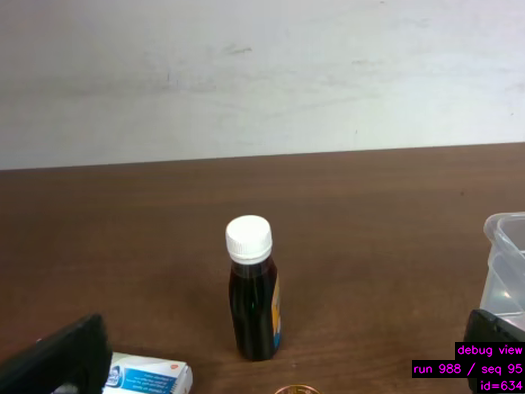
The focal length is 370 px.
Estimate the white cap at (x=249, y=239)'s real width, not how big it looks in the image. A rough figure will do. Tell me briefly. The white cap at (x=249, y=239): about 3 cm.
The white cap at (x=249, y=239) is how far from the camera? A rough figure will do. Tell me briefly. 24 cm, roughly.
